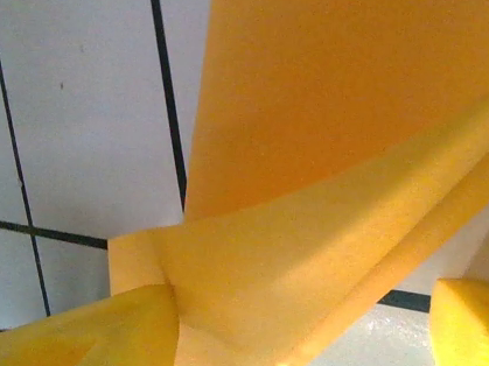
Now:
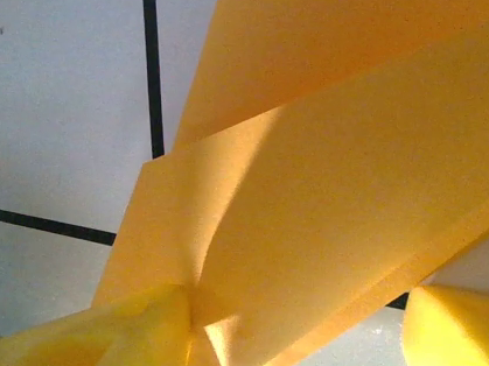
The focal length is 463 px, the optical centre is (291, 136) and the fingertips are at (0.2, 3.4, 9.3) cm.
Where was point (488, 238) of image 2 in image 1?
[456, 231]
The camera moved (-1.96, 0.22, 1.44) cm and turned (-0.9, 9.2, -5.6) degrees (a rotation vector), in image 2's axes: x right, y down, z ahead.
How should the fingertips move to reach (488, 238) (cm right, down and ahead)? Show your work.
Match in image 1: (456, 231)
Lens distortion: small
Corrected for the turn = (456, 231) rotated by (0.9, -9.2, 5.6) degrees = (367, 231)
Shift in x = 367 - 488 = -121 px
Pixels from centre = 367 - 291 = 76 px
Depth = (focal length · move right - pixels from centre · move ahead) / shift = (463 · (-1.96) - 76 · 1.44) / (-121) = (-907.48 - 109.44) / (-121) = -1016.92 / (-121) = 8.4 cm
Right of the camera = (x - centre x) · depth / focal length = (488 - 291) · 8.4 / 463 = 3.6 cm
Down from the camera = (y - centre y) · depth / focal length = (238 - 136) · 8.4 / 463 = 1.9 cm
Offset = (right, down, depth) - fingertips = (3.6, 1.9, 8.4) - (0.2, 3.4, 9.3) = (3.4, -1.5, -0.9) cm
Between the fingers? maybe
